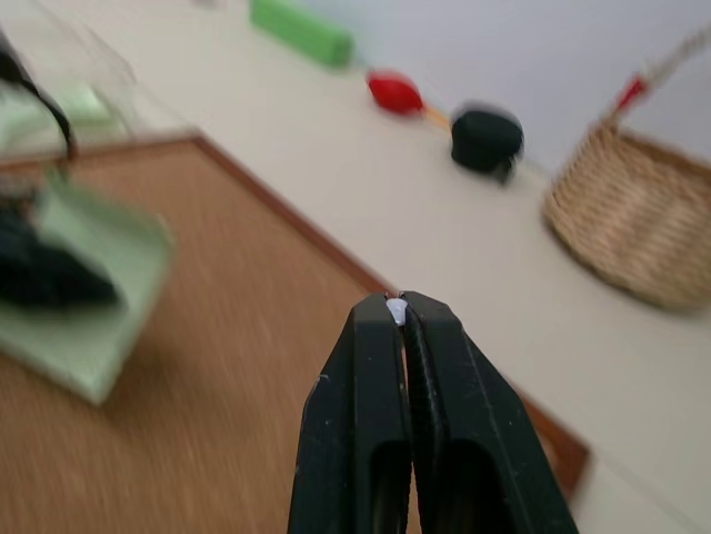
Q: Which has the larger depth value, the spot at pixel (398, 276) or the spot at pixel (198, 396)?
A) the spot at pixel (398, 276)
B) the spot at pixel (198, 396)
A: A
Q: Identify whichever of the spot at pixel (511, 124) and the spot at pixel (568, 442) lies farther from the camera.
A) the spot at pixel (511, 124)
B) the spot at pixel (568, 442)
A: A
Q: How much distance separates the camera from the spot at pixel (604, 148)?
A) 15.1in
B) 135.5in
C) 31.3in
D) 65.2in
A: A
Q: Which lies at the greater depth: the spot at pixel (600, 201) or the spot at pixel (308, 290)?
A) the spot at pixel (308, 290)
B) the spot at pixel (600, 201)
A: B
